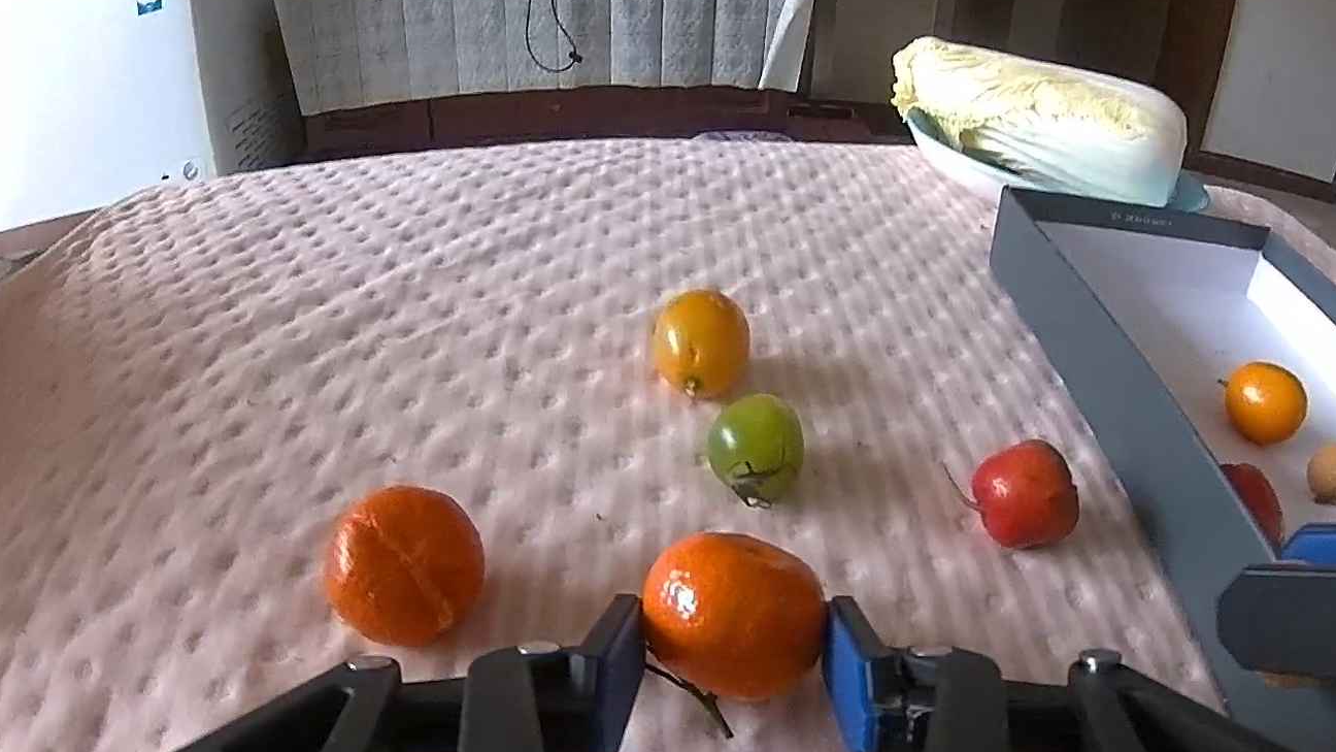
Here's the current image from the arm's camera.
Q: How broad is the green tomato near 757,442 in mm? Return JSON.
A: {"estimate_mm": 29}
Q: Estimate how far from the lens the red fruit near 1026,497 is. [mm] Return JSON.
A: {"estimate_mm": 198}
